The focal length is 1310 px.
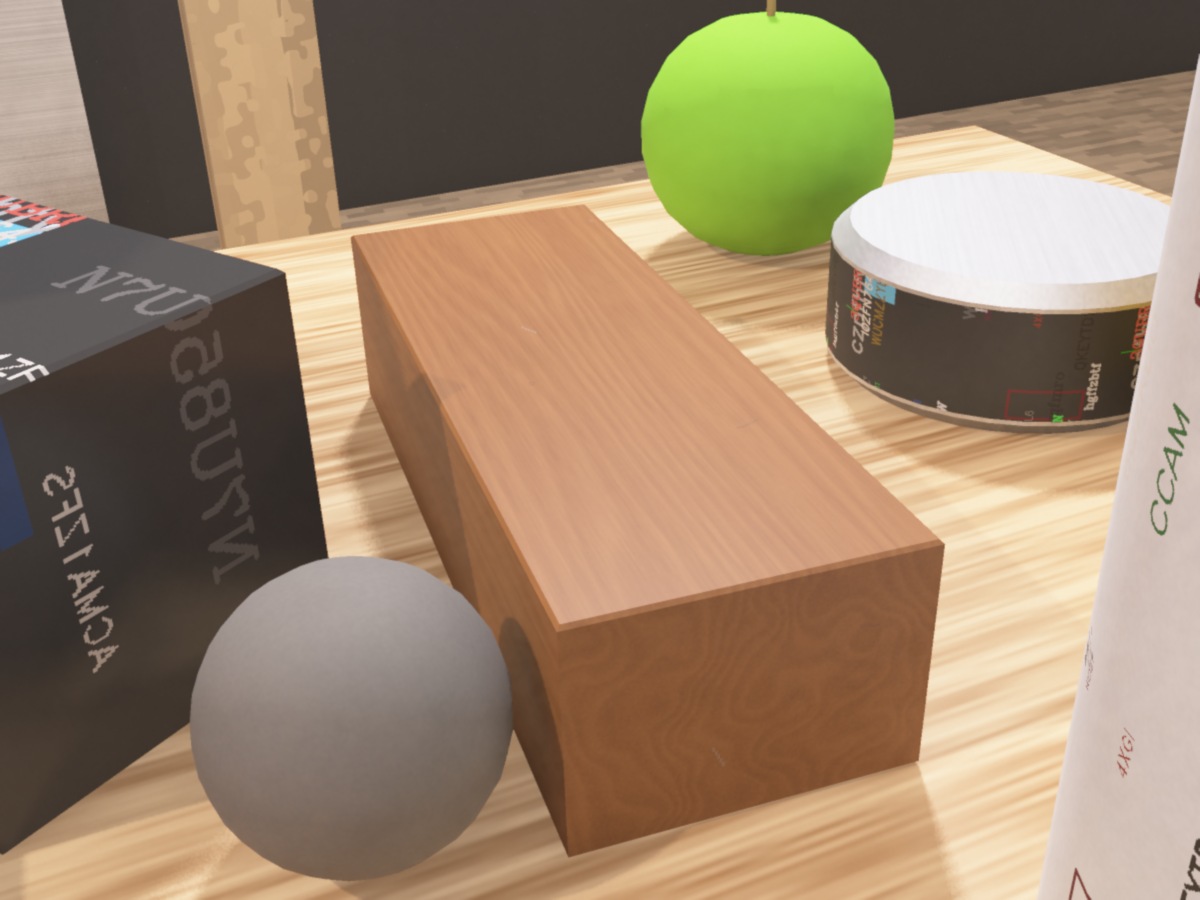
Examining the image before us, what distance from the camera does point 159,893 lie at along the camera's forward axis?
0.179m

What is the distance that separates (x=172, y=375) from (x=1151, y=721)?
136mm

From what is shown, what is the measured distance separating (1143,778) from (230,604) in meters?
0.142

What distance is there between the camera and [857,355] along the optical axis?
299 mm

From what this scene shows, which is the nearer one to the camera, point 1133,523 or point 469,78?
point 1133,523

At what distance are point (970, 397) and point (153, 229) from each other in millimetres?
2425

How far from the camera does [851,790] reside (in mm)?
192

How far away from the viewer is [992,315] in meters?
0.271

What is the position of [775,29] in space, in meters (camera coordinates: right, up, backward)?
(0.047, 0.113, -0.351)

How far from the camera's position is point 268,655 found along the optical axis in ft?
0.526

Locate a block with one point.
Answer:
[643,528]

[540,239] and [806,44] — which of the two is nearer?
[540,239]

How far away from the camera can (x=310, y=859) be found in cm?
16.2

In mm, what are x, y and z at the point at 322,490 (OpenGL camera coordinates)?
(-58, -8, -272)

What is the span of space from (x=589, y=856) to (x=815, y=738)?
0.118 ft

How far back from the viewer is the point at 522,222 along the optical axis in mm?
295

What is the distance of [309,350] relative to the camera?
0.334 metres

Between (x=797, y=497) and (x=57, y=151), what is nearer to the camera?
(x=797, y=497)
